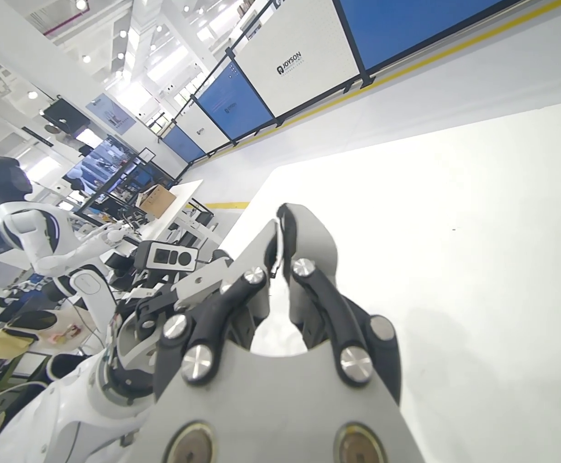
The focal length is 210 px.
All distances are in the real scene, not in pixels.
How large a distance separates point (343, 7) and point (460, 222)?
2.41 m

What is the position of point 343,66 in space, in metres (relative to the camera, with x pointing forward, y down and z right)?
(2.006, -1.767, 0.684)

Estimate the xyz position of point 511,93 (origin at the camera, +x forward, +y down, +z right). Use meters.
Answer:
(0.980, -0.772, 1.291)

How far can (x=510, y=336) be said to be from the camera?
183 mm

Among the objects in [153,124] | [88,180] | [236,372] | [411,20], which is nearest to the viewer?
[236,372]

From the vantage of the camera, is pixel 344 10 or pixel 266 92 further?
pixel 266 92

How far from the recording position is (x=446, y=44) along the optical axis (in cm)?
151.7

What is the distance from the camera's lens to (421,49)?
1.63 meters

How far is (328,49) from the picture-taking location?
1.94 m

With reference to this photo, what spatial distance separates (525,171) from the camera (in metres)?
0.23

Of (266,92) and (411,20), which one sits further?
(266,92)

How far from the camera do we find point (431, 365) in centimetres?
21.1

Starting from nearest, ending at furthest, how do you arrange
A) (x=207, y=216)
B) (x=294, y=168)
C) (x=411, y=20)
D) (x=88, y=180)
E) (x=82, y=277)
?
(x=294, y=168)
(x=82, y=277)
(x=411, y=20)
(x=207, y=216)
(x=88, y=180)

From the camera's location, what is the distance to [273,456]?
4.7 centimetres

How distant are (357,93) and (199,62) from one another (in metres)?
3.70

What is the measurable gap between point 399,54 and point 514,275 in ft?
8.03

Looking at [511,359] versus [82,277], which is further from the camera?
[82,277]

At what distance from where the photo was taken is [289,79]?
236.5 cm

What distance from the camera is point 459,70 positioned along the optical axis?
128.8 cm

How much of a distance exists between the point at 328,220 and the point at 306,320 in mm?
338

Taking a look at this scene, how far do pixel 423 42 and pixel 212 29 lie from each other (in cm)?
421.0

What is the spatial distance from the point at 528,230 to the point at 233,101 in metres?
3.61

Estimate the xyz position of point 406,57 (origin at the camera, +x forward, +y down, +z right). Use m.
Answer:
(1.717, -1.646, 1.188)
